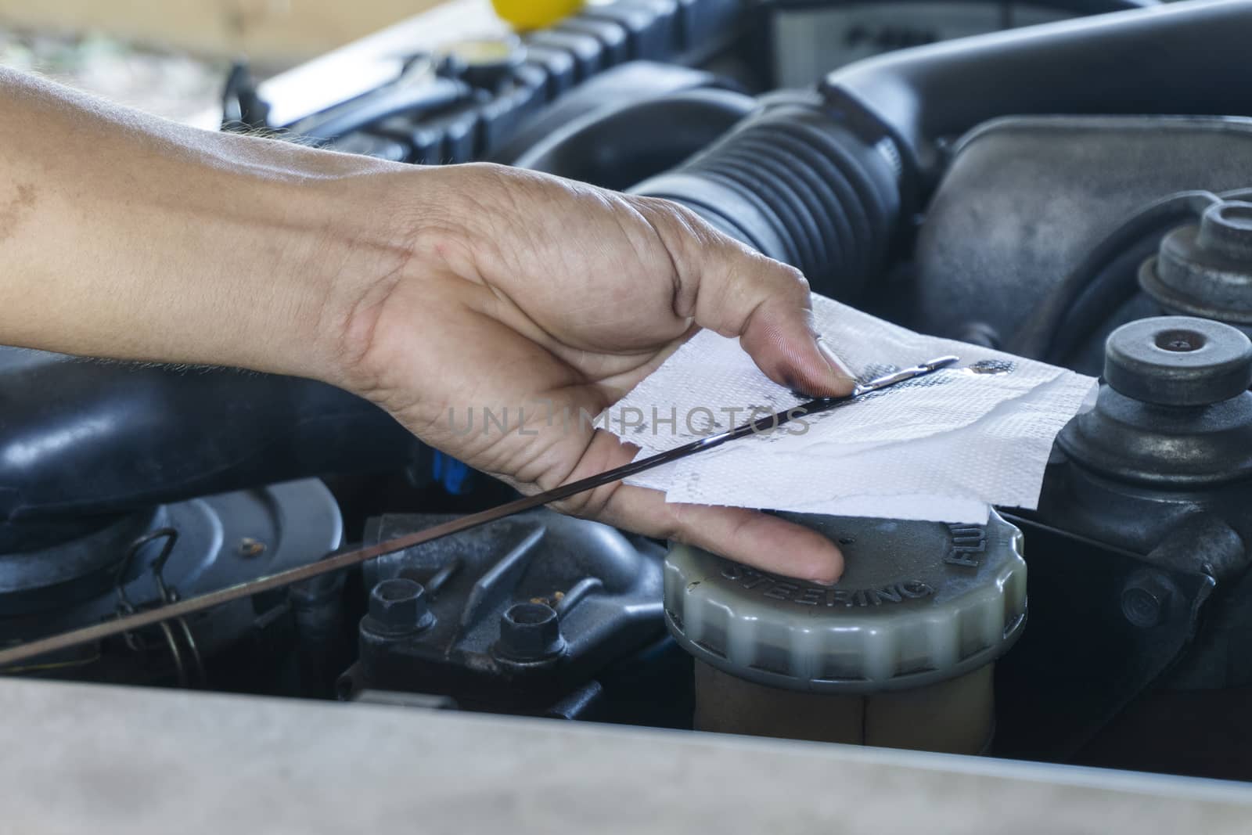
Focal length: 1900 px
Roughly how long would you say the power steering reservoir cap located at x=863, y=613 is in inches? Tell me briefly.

It's 3.7 in long.

